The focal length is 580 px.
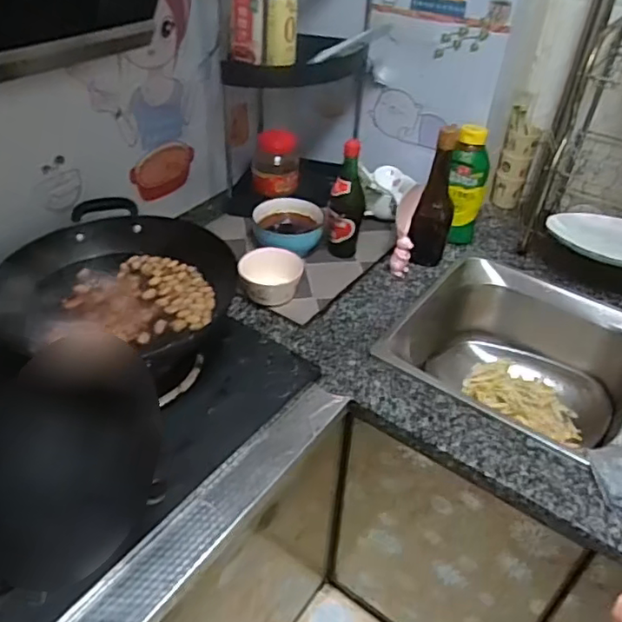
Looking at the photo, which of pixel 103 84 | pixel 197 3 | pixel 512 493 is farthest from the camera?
pixel 197 3

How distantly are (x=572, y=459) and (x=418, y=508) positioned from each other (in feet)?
1.029

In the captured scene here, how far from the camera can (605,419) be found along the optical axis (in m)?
1.137

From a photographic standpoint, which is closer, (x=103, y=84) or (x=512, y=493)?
(x=512, y=493)

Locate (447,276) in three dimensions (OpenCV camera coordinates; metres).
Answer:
(0.272, -0.068, 1.158)

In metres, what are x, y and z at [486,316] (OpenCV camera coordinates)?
(0.362, 0.012, 1.205)

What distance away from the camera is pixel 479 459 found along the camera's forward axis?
2.687ft

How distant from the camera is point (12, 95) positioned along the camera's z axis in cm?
88.1

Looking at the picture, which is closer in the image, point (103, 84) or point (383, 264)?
point (103, 84)

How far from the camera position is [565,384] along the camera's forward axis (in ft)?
3.882

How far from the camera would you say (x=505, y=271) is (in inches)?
46.03

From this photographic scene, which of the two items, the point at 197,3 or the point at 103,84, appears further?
the point at 197,3

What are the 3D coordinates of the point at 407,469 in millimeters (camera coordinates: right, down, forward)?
(166, 272, 1000)

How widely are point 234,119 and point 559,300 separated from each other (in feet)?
2.642

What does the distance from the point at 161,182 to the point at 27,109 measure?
1.053 feet

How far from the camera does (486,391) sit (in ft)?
3.845

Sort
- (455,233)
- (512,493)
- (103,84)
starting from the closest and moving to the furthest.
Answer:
(512,493), (103,84), (455,233)

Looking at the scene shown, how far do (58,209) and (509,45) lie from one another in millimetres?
880

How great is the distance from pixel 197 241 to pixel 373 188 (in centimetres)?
46.1

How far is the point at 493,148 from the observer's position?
1.336 metres

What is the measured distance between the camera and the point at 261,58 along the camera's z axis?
43.43 inches

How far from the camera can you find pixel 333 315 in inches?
41.32

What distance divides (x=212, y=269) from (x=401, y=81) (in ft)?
2.113
